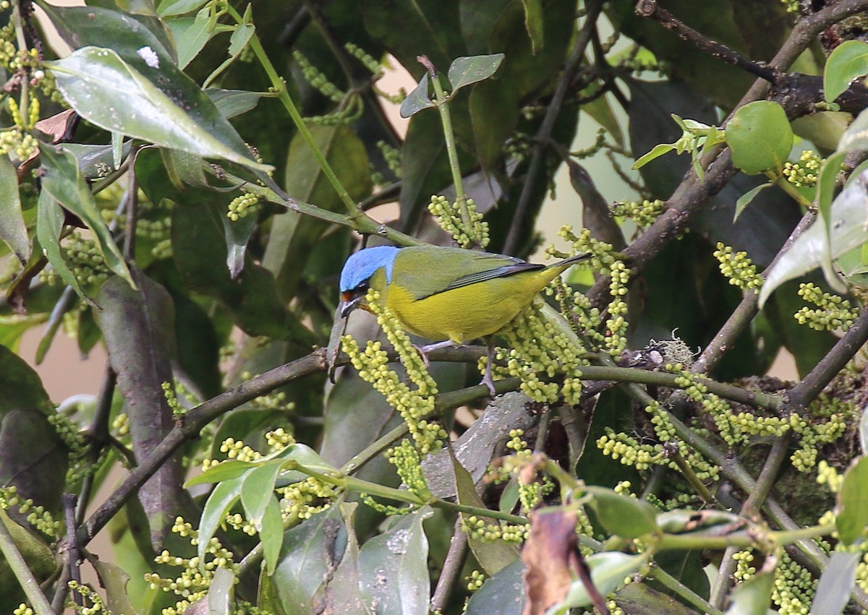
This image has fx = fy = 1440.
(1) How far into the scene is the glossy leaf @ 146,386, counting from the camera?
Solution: 61.4 centimeters.
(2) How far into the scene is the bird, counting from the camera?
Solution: 67.8 centimeters.
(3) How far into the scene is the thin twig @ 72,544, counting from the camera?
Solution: 54.5 centimeters.
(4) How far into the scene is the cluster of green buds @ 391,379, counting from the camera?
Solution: 48.6 centimeters.
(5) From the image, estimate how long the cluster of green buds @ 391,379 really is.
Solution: It measures roughly 5.7 centimeters.
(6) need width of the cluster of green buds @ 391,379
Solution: Just about 1.9 centimeters.
